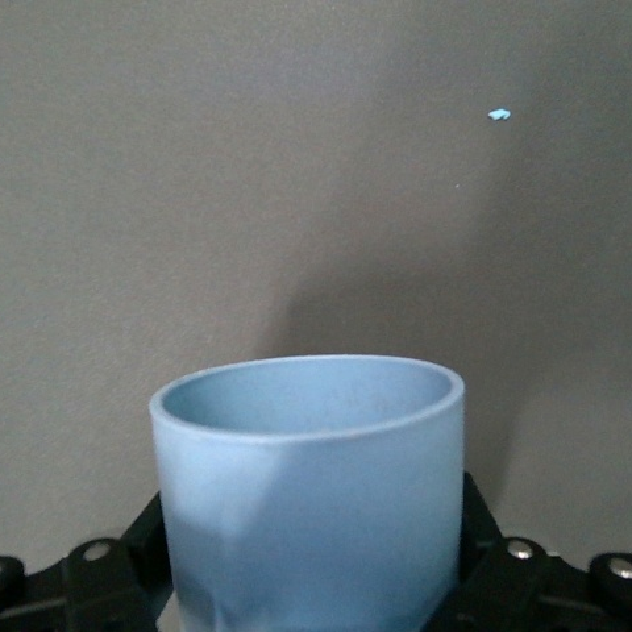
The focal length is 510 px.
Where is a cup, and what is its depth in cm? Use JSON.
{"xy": [311, 468], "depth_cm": 9.1}
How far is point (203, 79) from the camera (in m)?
0.178
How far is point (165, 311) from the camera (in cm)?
19.1
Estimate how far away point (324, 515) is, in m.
0.093
